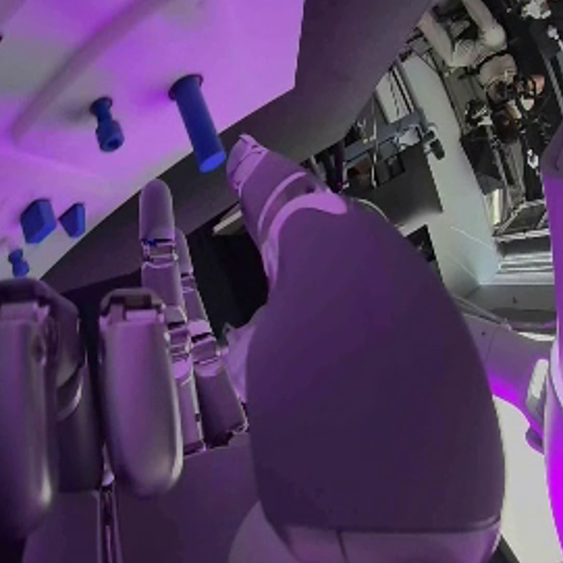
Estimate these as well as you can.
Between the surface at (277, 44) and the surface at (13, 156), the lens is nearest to the surface at (13, 156).
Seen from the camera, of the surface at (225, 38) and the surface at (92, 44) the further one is the surface at (225, 38).
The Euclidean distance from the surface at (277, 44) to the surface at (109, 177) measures 0.146 meters.
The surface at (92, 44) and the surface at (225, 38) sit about 0.074 meters from each other.
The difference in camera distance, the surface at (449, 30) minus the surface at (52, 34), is 1.760 meters.
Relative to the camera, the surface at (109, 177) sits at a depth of 0.181 meters.
